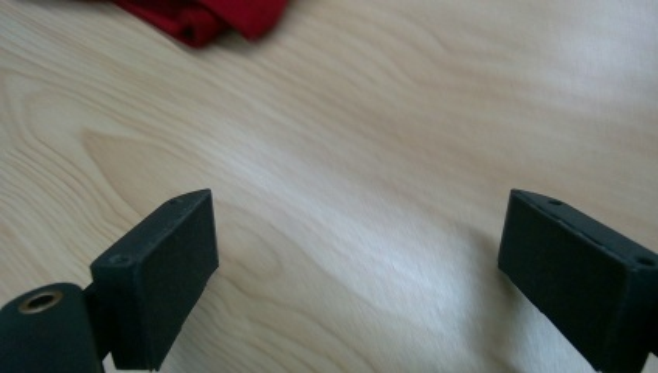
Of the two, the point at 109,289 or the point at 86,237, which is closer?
the point at 109,289

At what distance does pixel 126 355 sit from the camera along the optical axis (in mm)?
64

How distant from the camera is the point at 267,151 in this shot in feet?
0.457

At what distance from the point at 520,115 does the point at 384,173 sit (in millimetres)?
65

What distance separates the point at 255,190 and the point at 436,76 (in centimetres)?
9.6

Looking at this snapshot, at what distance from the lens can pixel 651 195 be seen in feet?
0.400

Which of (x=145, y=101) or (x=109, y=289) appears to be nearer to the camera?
(x=109, y=289)

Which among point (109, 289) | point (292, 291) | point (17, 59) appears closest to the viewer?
point (109, 289)

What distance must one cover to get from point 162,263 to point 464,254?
98 millimetres

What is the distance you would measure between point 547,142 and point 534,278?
3.05 inches

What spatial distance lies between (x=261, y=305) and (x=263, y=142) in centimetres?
6.4

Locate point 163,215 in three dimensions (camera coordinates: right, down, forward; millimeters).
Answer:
(-38, 7, 78)

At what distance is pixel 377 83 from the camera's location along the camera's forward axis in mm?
154

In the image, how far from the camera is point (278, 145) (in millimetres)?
140

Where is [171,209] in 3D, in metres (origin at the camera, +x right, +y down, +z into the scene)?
(-0.038, 0.006, 0.081)

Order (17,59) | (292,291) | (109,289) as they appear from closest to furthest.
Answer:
(109,289), (292,291), (17,59)

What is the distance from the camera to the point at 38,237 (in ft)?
0.432

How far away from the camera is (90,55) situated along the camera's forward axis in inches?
6.51

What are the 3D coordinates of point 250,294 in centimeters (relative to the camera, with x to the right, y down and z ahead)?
(-2.8, 3.8, 12.0)

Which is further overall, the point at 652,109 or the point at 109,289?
the point at 652,109

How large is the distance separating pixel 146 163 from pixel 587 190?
17.3 cm

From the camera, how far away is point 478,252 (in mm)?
119

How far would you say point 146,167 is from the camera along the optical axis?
0.139 meters
